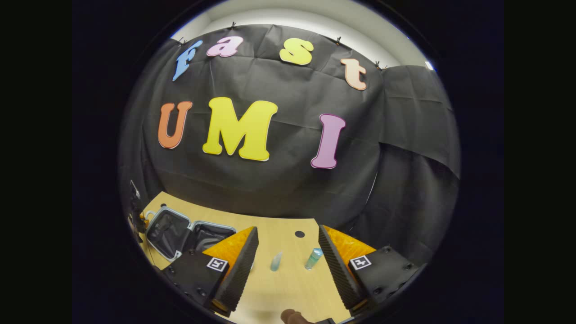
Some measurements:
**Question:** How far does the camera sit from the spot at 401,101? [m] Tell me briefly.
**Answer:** Roughly 0.653 m from the viewpoint.

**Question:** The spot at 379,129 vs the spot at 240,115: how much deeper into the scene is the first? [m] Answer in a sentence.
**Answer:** My estimate is 0.183 m.

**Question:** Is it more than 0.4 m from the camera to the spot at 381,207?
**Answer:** yep

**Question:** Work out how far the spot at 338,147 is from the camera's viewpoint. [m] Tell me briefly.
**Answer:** Estimated at 0.786 m.

